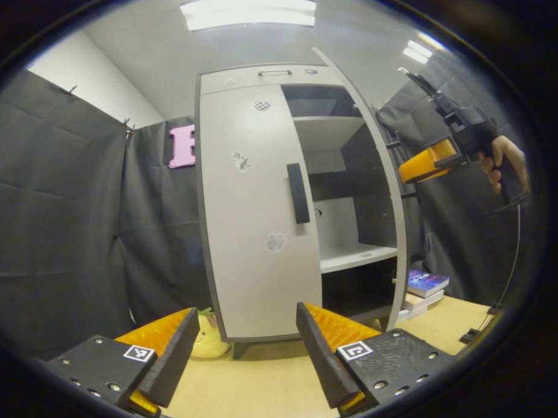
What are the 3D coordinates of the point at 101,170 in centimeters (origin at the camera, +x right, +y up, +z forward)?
(-93.9, 25.5, 69.0)

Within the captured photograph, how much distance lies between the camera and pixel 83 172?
551 mm

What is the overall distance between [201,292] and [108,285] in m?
0.53

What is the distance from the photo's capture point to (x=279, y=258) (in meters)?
0.44

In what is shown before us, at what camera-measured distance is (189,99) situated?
5.854 feet

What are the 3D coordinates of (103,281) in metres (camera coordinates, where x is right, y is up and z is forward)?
(-0.836, -0.410, 0.577)

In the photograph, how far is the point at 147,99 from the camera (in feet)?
4.96

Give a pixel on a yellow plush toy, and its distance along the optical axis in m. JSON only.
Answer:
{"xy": [210, 341], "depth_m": 0.461}

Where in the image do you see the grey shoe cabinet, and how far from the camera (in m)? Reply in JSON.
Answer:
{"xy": [258, 73], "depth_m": 0.510}

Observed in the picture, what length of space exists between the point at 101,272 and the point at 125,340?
3.172ft

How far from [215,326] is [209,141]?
2.195 feet

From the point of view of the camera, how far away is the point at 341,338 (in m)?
0.09

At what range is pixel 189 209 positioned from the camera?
3.084 ft

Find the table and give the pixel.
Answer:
[252, 379]

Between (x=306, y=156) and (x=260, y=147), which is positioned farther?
(x=306, y=156)

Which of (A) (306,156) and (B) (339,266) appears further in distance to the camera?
(A) (306,156)

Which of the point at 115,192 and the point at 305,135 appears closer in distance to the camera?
the point at 305,135

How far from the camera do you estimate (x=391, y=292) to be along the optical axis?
0.48 meters

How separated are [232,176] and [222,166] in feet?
0.13

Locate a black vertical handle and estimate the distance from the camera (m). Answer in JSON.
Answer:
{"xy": [298, 192], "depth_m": 0.419}

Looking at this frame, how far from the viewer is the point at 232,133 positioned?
47.2cm
